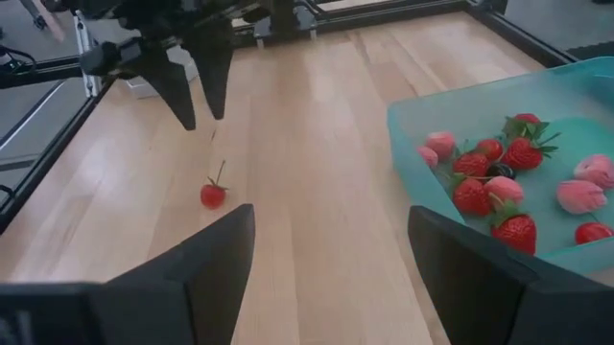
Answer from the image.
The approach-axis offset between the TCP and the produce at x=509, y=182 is 6 inches.
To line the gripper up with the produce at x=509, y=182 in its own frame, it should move 7 inches to the right and 2 inches down.
